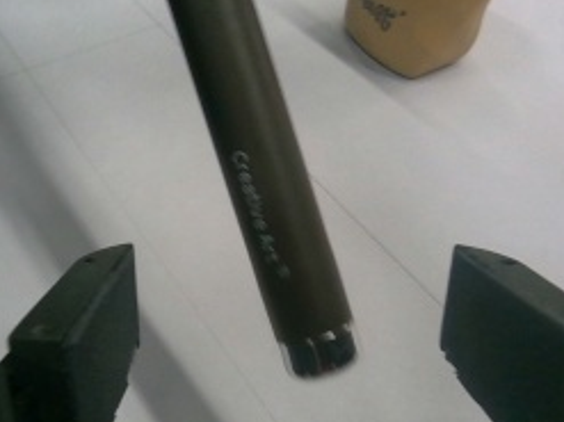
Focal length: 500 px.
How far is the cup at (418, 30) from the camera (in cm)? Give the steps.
Physical size ~ 7.9 cm
Edge pixels: (345, 30), (478, 30)
Apparent size = 478 - 345 = 133 px
Distance from the camera = focal length * physical size / apparent size = 500 * 7.9 / 133 = 29.7 cm
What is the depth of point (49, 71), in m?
0.301
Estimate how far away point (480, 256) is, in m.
0.094
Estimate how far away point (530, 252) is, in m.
0.240
